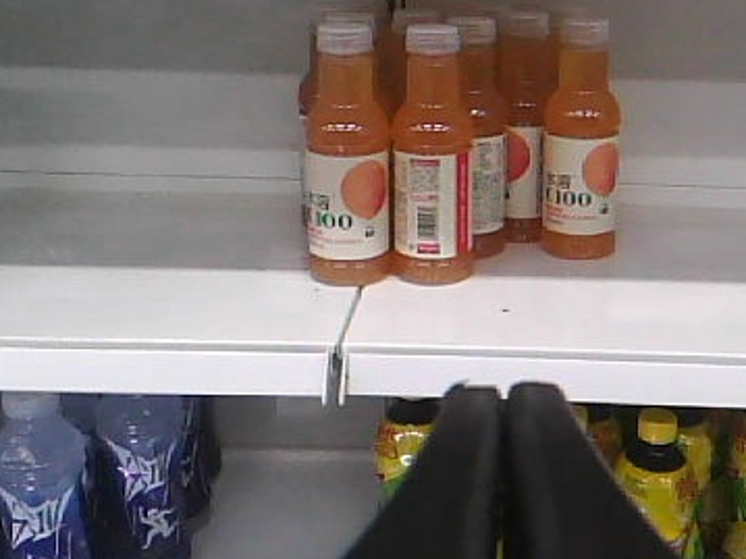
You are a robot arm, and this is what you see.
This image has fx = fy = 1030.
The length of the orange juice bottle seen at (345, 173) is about 19.8 centimetres.
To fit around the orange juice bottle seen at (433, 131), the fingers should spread 5.7 centimetres.
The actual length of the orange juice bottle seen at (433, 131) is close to 19.6 centimetres.
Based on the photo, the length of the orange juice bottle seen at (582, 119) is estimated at 19.6 centimetres.
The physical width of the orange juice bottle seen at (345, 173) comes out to 5.9 centimetres.
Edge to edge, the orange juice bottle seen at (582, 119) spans 5.9 centimetres.
